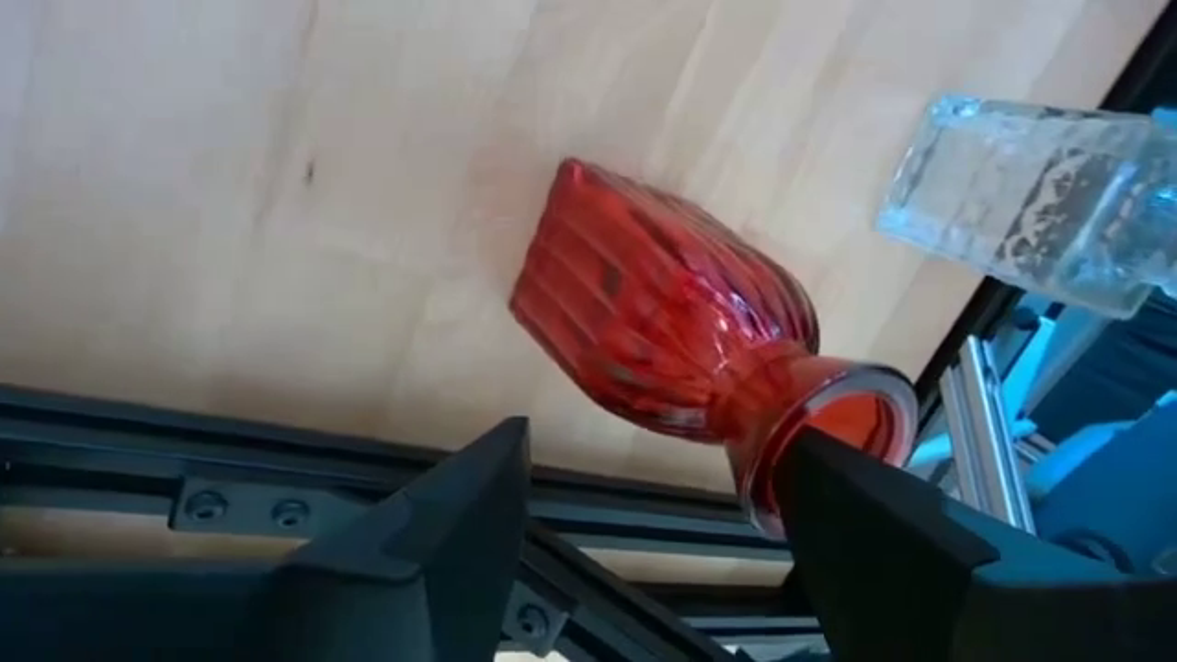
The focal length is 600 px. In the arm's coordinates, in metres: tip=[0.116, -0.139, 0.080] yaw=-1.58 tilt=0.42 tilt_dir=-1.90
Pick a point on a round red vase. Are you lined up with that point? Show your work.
Round red vase: pixel (668, 315)
Where the gripper would land: (603, 385)
Error right in the image ≈ 0.012 m
Error up in the image ≈ 0.017 m
Image right, in the arm's axes = (cos(yaw), sin(yaw)) = (cos(-1.58), sin(-1.58)) = (-0.009, -1.000)
Image up, in the arm's axes = (-sin(yaw), cos(yaw)) = (1.000, -0.009)
Move = error right * image right + error up * image up = 0.012 * (-0.009, -1.000) + 0.017 * (1.000, -0.009) = (0.017, -0.012) m
Target = tip + move = (0.116, -0.139) + (0.017, -0.012) = (0.133, -0.151) m
Length of the move = sqrt(0.017^2 + (-0.012)^2) = 0.021 m
Lined up (within 0.02 m)? 0.021 >= 0.02, so no
